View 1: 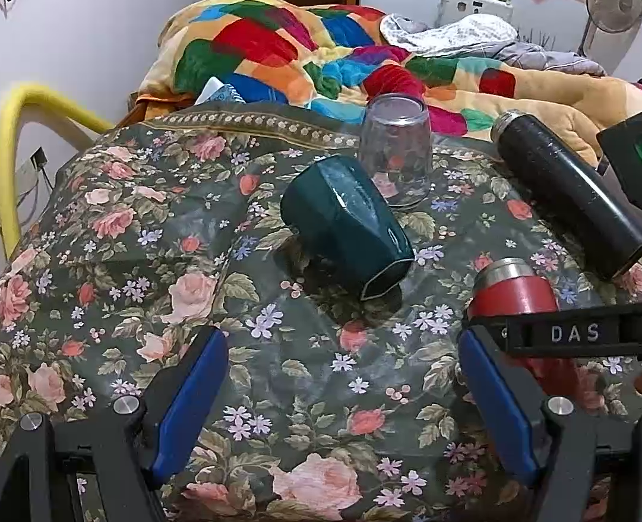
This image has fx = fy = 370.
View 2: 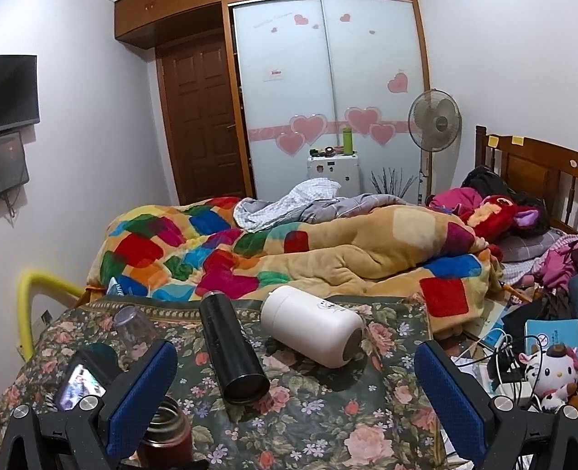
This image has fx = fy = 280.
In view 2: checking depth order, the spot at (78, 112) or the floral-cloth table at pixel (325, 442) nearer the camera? the floral-cloth table at pixel (325, 442)
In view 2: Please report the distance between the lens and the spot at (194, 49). approx. 235.1 centimeters
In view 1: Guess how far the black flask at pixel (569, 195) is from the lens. approx. 27.0 centimeters
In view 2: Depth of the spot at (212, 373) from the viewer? approx. 37.3 centimeters
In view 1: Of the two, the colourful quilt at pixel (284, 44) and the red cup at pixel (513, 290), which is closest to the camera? the red cup
